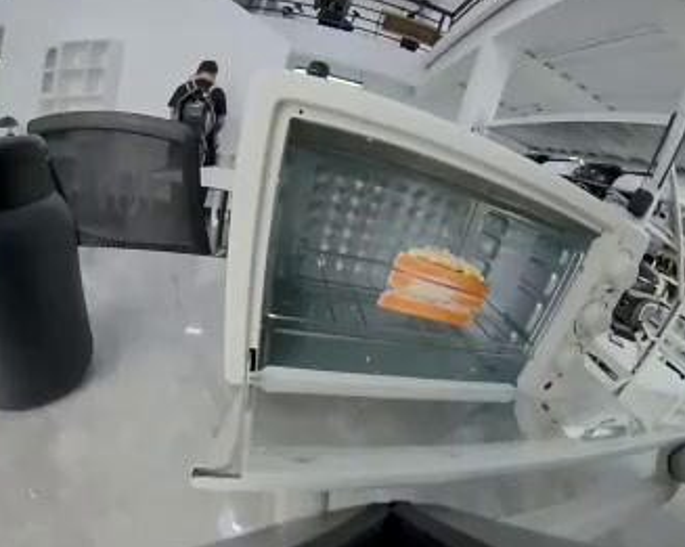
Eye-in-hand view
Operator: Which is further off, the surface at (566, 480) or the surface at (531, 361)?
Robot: the surface at (531, 361)
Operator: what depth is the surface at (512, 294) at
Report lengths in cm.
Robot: about 39.1 centimeters
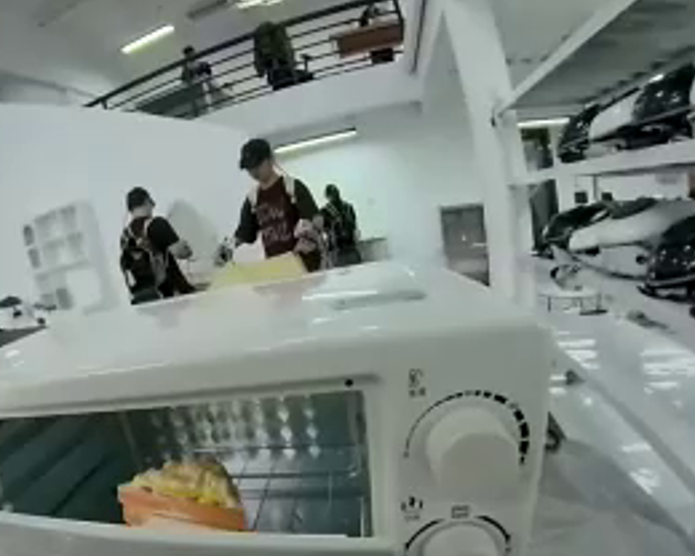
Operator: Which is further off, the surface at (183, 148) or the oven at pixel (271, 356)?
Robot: the surface at (183, 148)
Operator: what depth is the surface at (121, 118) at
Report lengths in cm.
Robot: about 367.8 centimeters
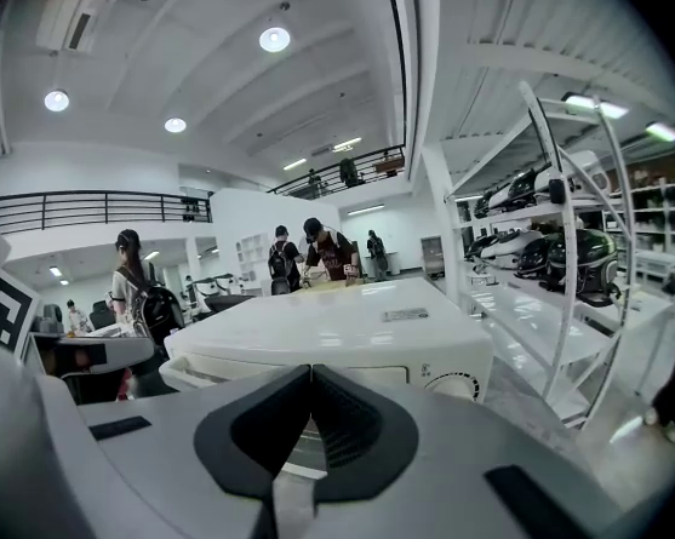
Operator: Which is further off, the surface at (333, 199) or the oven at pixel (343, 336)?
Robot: the surface at (333, 199)
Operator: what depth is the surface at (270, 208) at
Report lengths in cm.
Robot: about 403.4 centimeters
